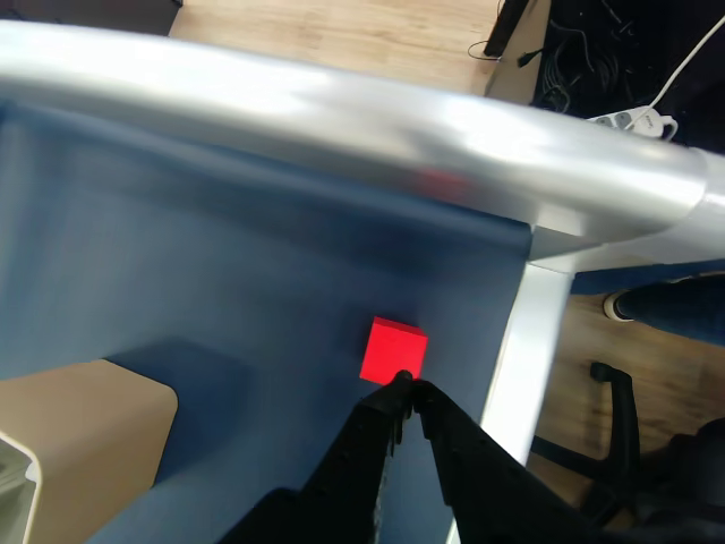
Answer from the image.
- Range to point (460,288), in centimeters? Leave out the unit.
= 20.1
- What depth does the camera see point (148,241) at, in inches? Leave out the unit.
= 8.1
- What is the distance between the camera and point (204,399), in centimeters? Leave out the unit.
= 20.6
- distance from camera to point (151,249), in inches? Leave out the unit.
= 8.1
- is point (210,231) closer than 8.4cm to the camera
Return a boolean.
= false
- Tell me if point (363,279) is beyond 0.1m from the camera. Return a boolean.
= true
